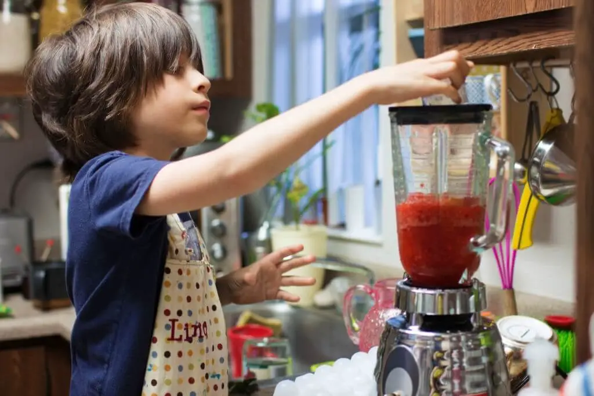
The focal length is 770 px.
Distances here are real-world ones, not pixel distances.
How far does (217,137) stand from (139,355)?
1713mm

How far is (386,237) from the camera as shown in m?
2.04

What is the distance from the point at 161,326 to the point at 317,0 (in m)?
1.58

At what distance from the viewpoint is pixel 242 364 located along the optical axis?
5.89 feet

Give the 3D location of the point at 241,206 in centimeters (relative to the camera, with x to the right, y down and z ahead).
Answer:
(-18, 3, 257)

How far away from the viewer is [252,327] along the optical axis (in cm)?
201

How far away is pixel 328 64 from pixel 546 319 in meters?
1.30

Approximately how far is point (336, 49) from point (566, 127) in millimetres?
1159

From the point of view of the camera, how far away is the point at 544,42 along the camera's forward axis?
3.51ft

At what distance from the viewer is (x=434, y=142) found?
3.04ft

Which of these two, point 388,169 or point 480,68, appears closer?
point 480,68

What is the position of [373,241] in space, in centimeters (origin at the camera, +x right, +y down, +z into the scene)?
(21, 12, 210)

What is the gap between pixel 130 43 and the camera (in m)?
1.08

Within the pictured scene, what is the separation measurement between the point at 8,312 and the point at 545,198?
1.49 metres

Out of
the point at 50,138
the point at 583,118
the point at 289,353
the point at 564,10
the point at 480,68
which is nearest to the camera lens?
the point at 583,118

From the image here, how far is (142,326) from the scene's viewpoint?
1028 mm

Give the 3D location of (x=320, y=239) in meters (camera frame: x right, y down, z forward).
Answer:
(0.07, 0.12, 2.20)

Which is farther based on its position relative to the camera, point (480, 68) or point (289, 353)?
point (289, 353)

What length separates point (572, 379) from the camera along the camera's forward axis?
64 cm

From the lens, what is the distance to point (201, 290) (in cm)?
109

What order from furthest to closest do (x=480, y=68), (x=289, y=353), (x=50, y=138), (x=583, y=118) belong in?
(x=289, y=353) → (x=480, y=68) → (x=50, y=138) → (x=583, y=118)

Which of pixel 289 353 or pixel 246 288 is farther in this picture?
pixel 289 353

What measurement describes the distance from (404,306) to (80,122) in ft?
1.80
